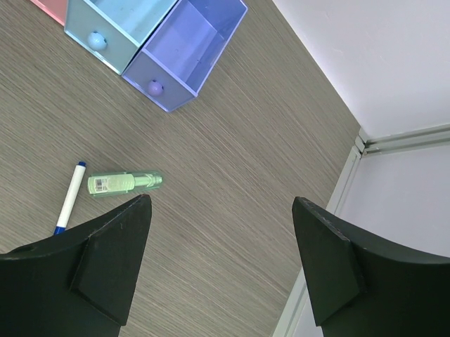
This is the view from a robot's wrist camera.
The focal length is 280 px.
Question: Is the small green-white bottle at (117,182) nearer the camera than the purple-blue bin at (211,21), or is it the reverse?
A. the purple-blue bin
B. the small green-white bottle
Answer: B. the small green-white bottle

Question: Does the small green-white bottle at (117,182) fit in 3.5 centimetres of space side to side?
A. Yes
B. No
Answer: A. Yes

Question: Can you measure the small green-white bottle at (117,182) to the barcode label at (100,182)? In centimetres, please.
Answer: 1.8 centimetres

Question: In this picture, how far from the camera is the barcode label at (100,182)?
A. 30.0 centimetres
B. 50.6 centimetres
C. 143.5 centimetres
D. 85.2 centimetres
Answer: A. 30.0 centimetres

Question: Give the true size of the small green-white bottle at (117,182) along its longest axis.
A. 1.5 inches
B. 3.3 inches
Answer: B. 3.3 inches

